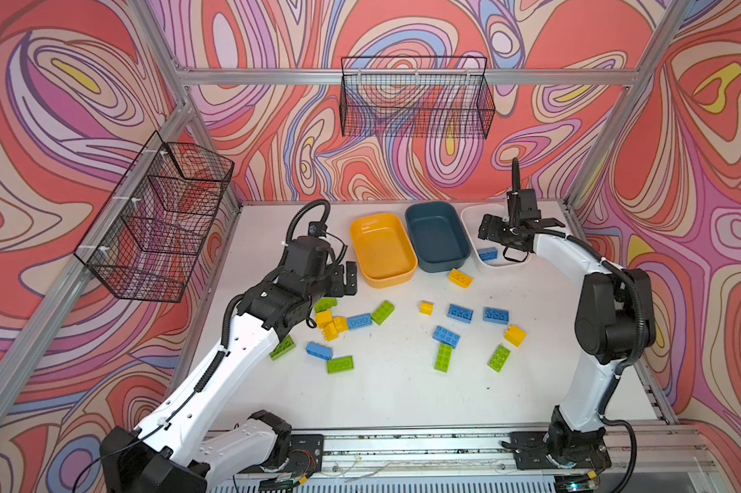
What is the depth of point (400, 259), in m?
1.074
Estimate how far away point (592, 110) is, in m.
1.032
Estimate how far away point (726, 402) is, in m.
0.700
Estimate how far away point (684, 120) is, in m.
0.804
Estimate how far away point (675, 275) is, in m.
0.822
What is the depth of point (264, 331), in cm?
48.4
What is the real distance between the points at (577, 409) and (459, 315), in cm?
36.7
